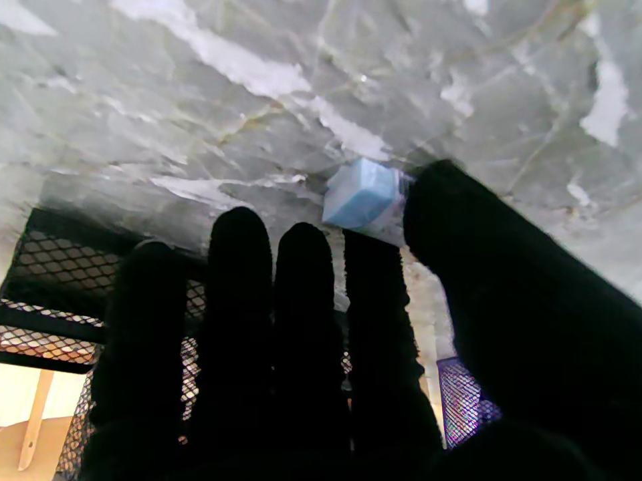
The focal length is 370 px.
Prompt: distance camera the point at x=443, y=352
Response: About 30.2 centimetres.

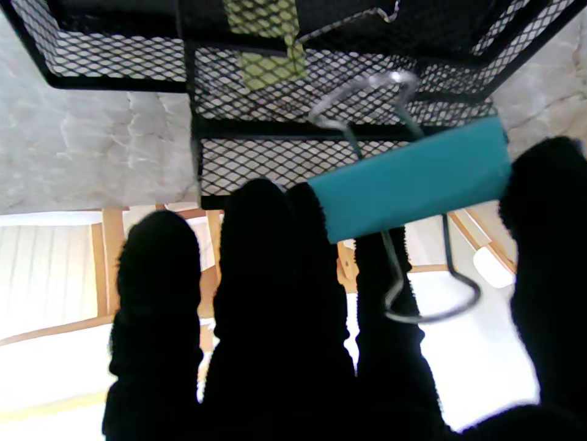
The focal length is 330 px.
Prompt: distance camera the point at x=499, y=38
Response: About 10.5 centimetres.

